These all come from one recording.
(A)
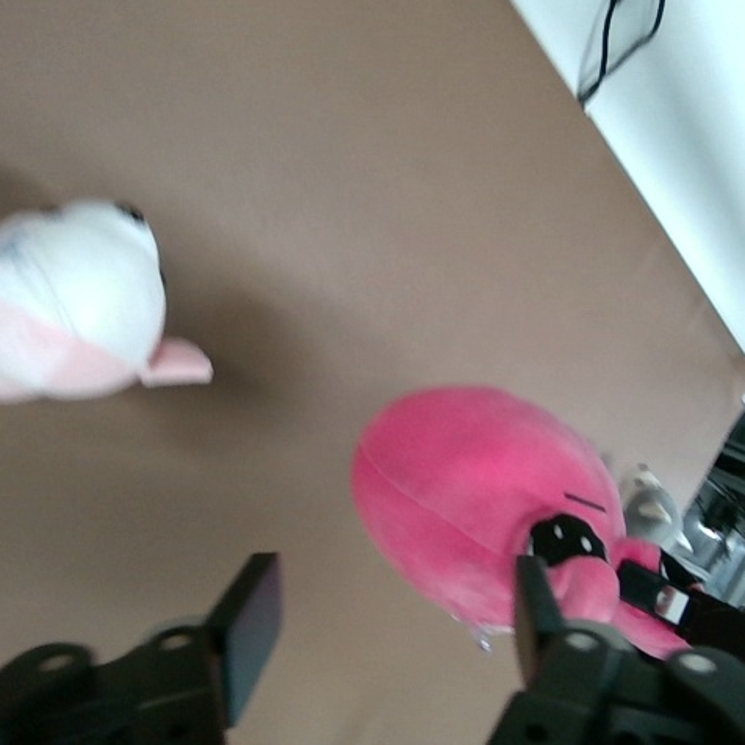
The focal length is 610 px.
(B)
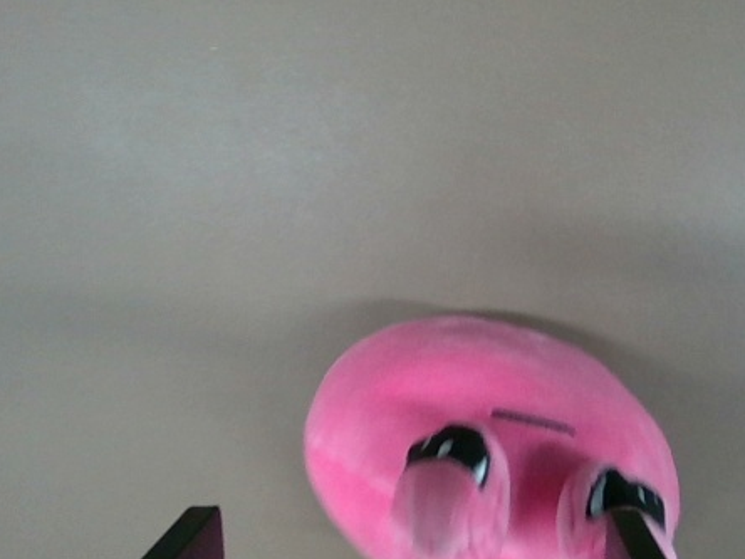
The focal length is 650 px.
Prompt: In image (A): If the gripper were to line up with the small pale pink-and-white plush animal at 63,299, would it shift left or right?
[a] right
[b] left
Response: [b] left

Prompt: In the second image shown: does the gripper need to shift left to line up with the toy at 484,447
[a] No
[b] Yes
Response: [a] No

